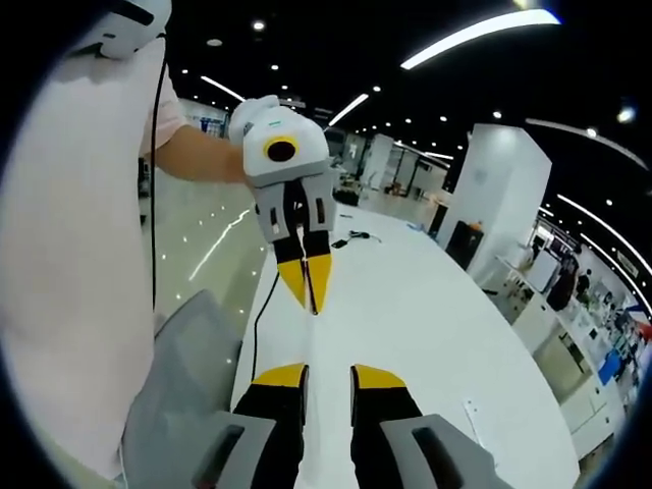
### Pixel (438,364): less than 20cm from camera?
no

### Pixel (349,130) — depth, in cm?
Around 574.4cm.

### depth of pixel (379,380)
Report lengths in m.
0.086m, roughly.

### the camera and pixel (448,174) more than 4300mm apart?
no

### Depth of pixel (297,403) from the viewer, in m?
Estimated at 0.069m.

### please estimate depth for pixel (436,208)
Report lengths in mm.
3510mm, roughly.

